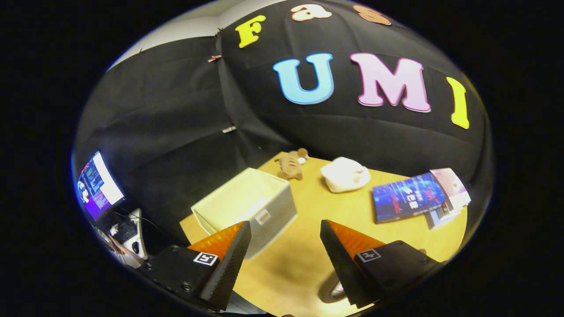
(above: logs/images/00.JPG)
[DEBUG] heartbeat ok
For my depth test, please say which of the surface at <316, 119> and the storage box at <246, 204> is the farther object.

surface at <316, 119>

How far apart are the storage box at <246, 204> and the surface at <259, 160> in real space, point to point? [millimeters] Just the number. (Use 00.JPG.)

629

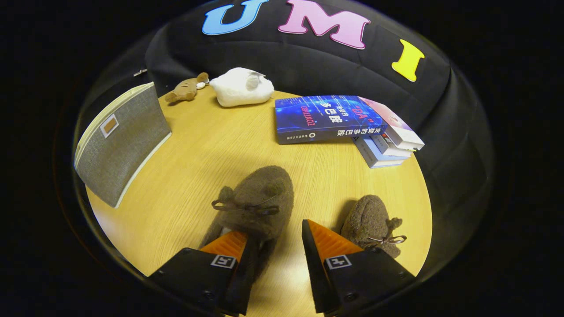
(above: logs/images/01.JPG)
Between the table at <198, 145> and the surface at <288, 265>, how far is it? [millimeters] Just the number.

313

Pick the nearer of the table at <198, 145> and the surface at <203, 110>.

table at <198, 145>

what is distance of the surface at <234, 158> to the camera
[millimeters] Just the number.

268

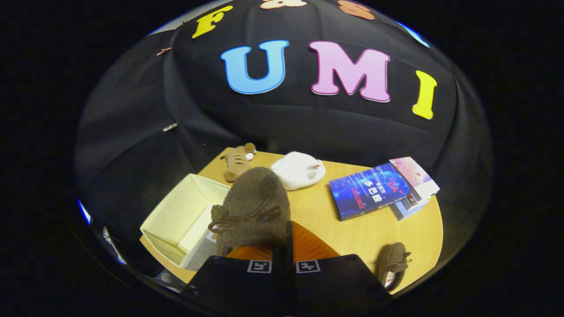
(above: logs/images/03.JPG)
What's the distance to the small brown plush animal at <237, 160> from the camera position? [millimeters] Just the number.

590

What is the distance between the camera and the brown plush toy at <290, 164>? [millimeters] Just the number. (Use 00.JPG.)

684

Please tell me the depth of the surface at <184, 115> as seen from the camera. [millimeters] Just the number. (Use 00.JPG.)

728

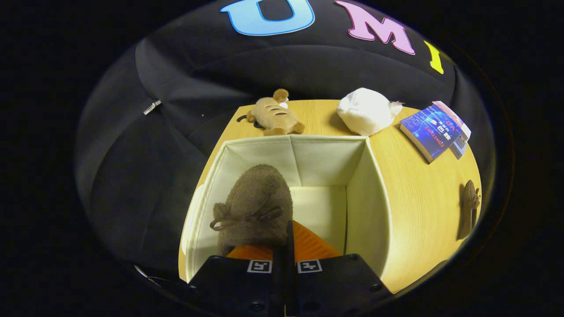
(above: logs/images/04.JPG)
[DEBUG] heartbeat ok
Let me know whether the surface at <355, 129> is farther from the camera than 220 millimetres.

Yes

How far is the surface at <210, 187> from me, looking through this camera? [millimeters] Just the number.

167

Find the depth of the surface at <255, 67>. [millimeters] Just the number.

426

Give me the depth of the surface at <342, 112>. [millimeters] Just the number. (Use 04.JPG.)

331

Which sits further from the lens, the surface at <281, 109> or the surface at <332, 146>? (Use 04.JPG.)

surface at <281, 109>

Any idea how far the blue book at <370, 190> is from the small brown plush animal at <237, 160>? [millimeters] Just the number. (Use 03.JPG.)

521

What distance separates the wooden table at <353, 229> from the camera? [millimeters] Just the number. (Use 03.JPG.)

355

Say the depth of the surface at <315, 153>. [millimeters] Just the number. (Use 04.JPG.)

196

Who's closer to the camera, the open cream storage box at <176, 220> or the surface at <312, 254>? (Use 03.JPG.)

surface at <312, 254>

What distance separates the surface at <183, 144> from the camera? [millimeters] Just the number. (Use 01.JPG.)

267

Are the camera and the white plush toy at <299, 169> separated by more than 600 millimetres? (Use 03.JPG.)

No

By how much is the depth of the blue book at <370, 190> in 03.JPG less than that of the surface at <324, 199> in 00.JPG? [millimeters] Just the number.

117

